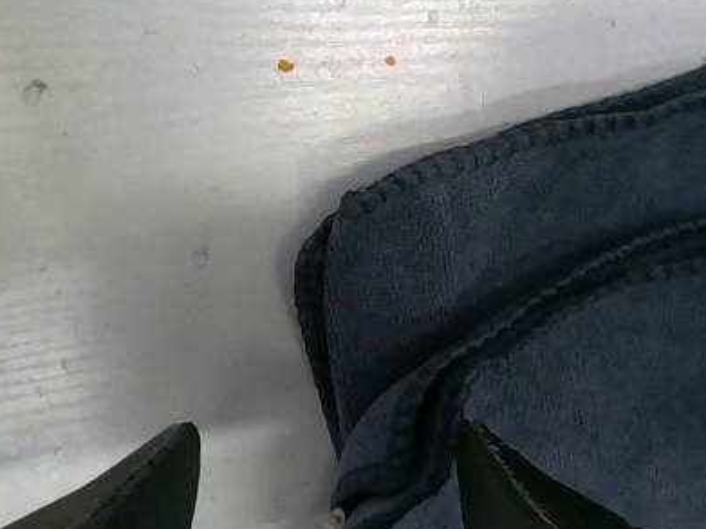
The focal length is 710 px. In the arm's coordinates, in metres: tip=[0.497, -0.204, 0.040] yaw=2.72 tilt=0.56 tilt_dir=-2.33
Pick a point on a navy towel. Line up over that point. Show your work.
Navy towel: at (580, 280)
Spot straight below the gripper: (317, 393)
Offset right in the picture ≈ 0.060 m
Offset up in the picture ≈ 0.027 m
Picture right, in the arm's axes = (cos(yaw), sin(yaw)) = (cos(2.72), sin(2.72)) = (-0.912, 0.409)
Picture up, in the arm's axes = (-sin(yaw), cos(yaw)) = (-0.409, -0.912)
Move = offset right × picture right + offset up × picture up = 0.060 × (-0.912, 0.409) + 0.027 × (-0.409, -0.912) = (-0.066, 0.000) m
Goal = tip + move = (0.497, -0.204) + (-0.066, 0.000) = (0.431, -0.204) m
Length of the move = √((-0.066)² + 0.000²) = 0.066 m
Already lined up (within 0.02 m)? 0.066 ≥ 0.02, so no
